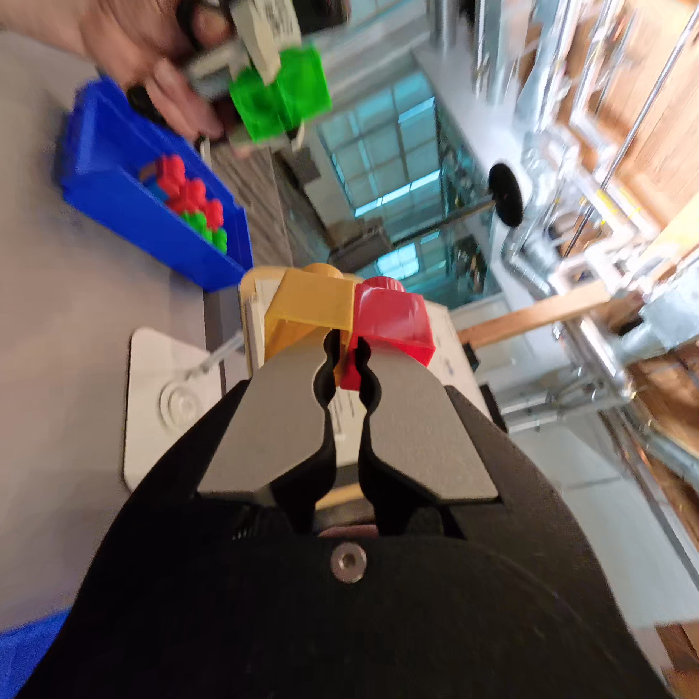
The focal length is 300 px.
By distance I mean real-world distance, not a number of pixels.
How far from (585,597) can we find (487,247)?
474.6 cm

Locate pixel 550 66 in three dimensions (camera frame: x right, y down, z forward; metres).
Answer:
(1.631, -2.285, 2.476)

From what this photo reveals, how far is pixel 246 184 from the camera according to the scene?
325.4cm

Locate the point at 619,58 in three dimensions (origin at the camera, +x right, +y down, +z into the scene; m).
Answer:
(2.157, -2.320, 2.443)

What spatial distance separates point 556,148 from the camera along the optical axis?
287.1 cm

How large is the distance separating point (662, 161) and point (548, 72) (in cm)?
118.9

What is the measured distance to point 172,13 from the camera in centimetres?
21.2

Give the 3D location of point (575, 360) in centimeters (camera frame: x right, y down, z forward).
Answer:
(259.7, 12.7, 351.9)

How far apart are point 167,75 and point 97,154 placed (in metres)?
0.370

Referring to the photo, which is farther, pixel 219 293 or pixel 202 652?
pixel 219 293

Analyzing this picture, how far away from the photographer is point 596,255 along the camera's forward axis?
2351 millimetres

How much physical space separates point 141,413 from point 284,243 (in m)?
3.775

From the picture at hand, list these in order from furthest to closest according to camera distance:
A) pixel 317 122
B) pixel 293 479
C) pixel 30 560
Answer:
pixel 317 122 > pixel 30 560 > pixel 293 479

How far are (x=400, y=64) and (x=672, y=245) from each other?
4548 mm

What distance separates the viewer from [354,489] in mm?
361

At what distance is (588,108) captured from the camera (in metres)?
3.017

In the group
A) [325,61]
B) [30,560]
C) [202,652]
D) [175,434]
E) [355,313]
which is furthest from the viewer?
[325,61]

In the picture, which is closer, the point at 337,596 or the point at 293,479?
the point at 337,596

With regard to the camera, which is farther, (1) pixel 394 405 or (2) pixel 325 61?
(2) pixel 325 61

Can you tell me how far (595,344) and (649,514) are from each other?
2.403m

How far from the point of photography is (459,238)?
16.195ft

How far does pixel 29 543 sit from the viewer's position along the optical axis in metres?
0.253

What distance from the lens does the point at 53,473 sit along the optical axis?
0.284m
